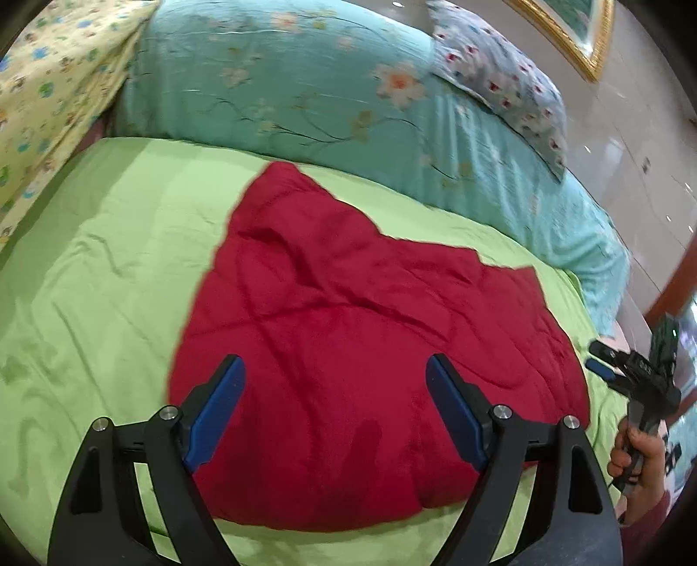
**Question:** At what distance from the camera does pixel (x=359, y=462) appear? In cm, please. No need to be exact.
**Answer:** ~13 cm

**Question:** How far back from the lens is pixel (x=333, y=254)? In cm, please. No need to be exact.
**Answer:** ~23 cm

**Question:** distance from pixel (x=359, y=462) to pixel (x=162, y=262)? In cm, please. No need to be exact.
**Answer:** ~29 cm

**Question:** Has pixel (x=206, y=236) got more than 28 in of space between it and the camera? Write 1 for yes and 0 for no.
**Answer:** 0

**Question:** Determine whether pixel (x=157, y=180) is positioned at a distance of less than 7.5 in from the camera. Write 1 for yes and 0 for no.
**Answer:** 0

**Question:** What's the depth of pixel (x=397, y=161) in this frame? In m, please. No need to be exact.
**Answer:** ~0.52 m

